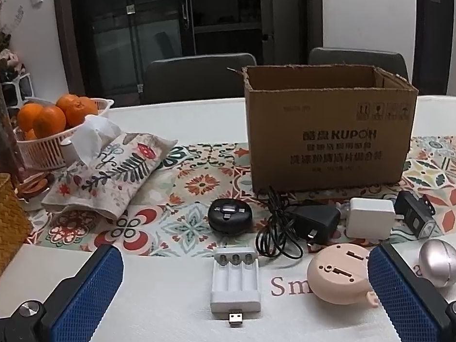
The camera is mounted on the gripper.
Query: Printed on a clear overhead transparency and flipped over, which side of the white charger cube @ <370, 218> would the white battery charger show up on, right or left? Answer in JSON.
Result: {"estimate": "right"}
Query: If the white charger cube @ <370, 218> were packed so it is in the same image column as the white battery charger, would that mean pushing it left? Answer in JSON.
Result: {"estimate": "yes"}
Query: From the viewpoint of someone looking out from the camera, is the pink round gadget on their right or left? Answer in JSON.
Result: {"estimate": "right"}
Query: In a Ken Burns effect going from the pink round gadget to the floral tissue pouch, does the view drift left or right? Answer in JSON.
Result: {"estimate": "left"}
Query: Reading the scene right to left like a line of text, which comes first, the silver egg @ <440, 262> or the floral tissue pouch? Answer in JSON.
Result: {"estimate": "the silver egg"}
